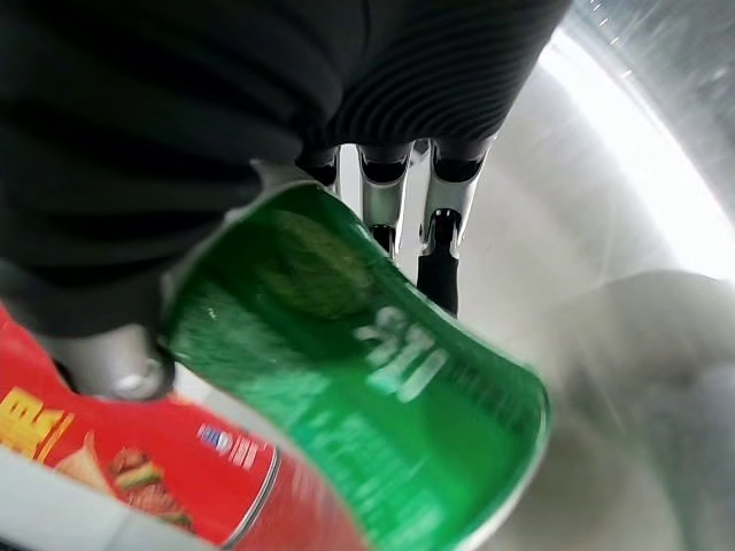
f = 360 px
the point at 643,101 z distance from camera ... 198mm
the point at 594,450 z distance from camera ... 172mm
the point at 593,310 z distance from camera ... 193mm
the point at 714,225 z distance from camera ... 171mm
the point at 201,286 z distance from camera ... 65mm
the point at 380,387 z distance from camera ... 67mm
